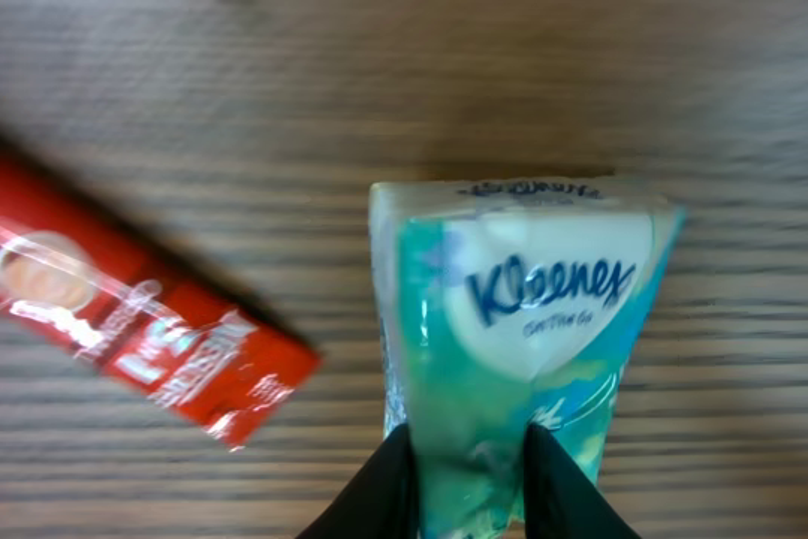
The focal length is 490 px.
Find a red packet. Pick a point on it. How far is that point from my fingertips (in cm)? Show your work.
Where the fingertips would meet: pixel (470, 447), depth ≈ 9.5 cm
Red packet: pixel (95, 289), depth ≈ 9.3 cm
Forward = object depth - fingertip depth = 9.3 - 9.5 = -0.2 cm
Right of the fingertips ≈ -7.3 cm
Down from the fingertips ≈ -3.1 cm
Straight-line distance = sqrt(forward^2 + right^2 + down^2) = sqrt((-0.2)^2 + (-7.3)^2 + (-3.1)^2) = 7.9 cm
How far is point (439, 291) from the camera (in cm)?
7.4
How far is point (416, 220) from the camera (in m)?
0.072
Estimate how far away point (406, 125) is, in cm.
9.5
